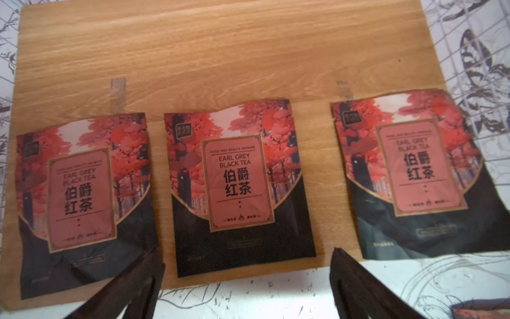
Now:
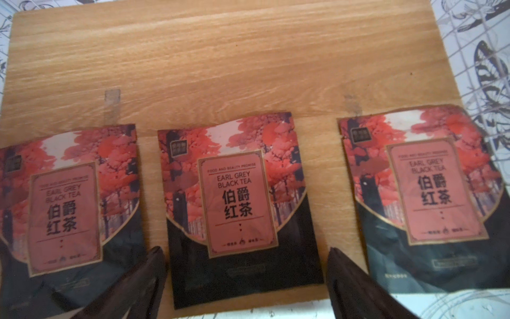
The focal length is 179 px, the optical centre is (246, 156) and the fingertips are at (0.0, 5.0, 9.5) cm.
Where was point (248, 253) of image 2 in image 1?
[246, 228]
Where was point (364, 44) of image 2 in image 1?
[356, 33]
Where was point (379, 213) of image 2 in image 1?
[369, 188]
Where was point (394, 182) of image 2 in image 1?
[382, 160]
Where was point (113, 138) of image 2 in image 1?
[124, 126]
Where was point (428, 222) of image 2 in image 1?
[413, 195]
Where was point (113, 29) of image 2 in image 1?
[117, 21]
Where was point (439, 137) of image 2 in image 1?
[424, 118]
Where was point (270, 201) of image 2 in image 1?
[268, 181]
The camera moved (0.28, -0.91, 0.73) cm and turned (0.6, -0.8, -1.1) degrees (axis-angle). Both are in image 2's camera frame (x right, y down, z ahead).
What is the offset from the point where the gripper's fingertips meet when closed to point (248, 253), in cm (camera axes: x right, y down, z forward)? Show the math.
Match in image 1: (246, 228)
Lens distortion: small, but non-square pixels can throw off triangulation
Depth ≈ 9.1 cm
Right of the camera ≈ 0.1 cm
Down from the camera ≈ 4.6 cm
Offset = (right, down, depth) - fingertips = (0.1, 4.6, 9.1) - (0.0, 5.0, 9.5) = (0.1, -0.4, -0.4) cm
If I closed now, would that point be between the fingertips? yes
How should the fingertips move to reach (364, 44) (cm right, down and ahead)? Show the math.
Match in image 1: (356, 33)
Lens distortion: small
Without the rotation = (356, 33) rotated by (-0.6, 0.8, 1.1) degrees = (361, 37)
Shift in y = 37 - 44 = -7 px, too small to triangulate
Depth ≈ 11.8 cm
Right of the camera ≈ 7.8 cm
Down from the camera ≈ -6.9 cm
Offset = (right, down, depth) - fingertips = (7.8, -6.9, 11.8) - (0.0, 5.0, 9.5) = (7.8, -11.9, 2.3) cm
If I closed now, would that point be between the fingertips? no
